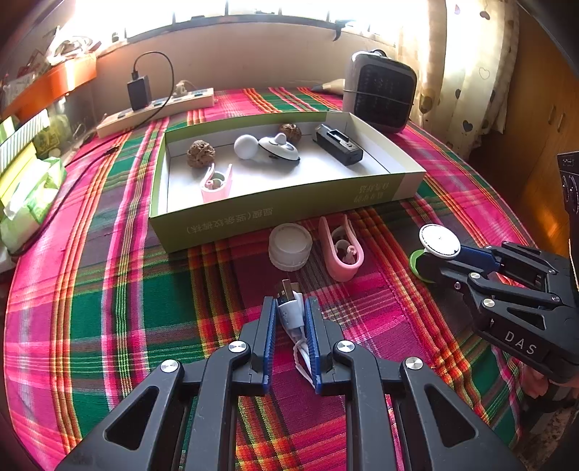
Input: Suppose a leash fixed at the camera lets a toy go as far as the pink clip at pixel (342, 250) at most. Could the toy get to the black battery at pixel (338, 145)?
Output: no
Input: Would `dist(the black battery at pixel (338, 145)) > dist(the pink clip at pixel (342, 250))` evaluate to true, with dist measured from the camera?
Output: yes
